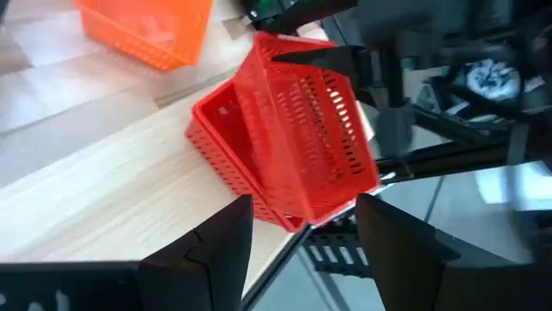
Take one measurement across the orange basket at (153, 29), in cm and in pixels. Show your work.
True span ≈ 11.4 cm
Opposite edges: (88, 35), (203, 35)
Span in the image = 203 - 88 = 115 px
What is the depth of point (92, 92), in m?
0.28
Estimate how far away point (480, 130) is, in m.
0.34
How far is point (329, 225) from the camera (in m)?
0.59
